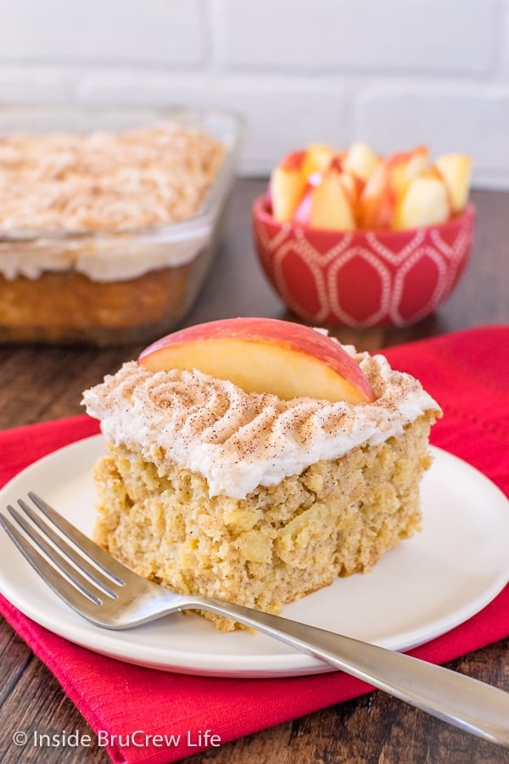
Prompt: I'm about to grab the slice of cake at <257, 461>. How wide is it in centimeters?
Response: 8.6 centimetres

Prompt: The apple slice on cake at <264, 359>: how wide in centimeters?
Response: 2.2 centimetres

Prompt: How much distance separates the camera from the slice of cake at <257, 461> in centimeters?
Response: 38.9 centimetres

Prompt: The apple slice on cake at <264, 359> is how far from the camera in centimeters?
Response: 42.6 centimetres

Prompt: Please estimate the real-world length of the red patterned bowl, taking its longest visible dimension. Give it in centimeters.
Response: 8.9 centimetres

